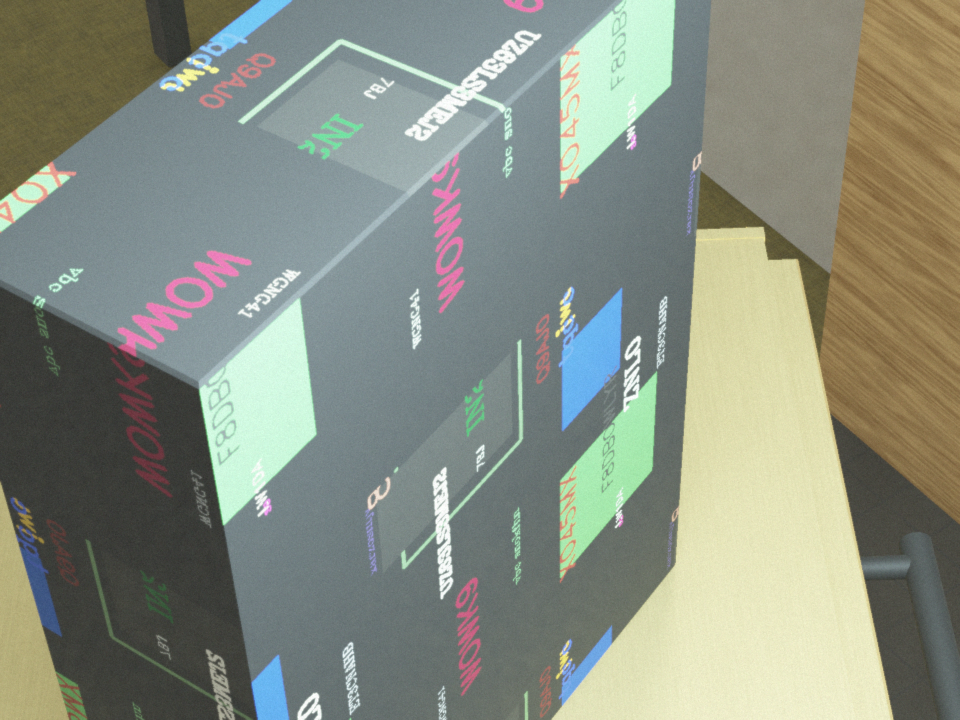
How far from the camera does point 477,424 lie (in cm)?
43.9

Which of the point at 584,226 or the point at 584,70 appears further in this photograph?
the point at 584,226

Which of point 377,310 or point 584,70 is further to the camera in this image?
point 584,70

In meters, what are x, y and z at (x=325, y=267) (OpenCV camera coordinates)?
(-0.027, -0.016, 0.361)

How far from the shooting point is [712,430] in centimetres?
63.0

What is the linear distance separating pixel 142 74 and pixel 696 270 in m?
2.38

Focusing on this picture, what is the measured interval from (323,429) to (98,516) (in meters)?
0.05

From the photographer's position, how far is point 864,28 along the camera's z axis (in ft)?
3.81

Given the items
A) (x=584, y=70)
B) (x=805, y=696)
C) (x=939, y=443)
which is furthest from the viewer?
(x=939, y=443)

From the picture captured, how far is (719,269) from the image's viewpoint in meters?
0.68

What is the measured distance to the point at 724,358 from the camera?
0.65 meters

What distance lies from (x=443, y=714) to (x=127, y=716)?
8.0cm

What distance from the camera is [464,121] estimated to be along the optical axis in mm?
389

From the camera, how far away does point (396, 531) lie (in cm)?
42.6

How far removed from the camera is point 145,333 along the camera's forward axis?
0.35m

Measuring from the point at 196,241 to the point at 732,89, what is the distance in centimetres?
231.0

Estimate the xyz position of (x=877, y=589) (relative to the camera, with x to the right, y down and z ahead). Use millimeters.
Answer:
(246, 142, 1260)

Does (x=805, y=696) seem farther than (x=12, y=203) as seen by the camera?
Yes

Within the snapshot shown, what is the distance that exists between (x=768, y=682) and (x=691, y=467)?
3.22 inches

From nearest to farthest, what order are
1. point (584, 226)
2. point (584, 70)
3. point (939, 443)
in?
point (584, 70) < point (584, 226) < point (939, 443)

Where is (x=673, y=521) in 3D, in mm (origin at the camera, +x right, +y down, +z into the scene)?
(55, 46, 575)

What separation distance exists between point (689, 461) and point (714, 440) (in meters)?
0.01

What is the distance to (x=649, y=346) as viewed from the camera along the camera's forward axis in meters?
0.51
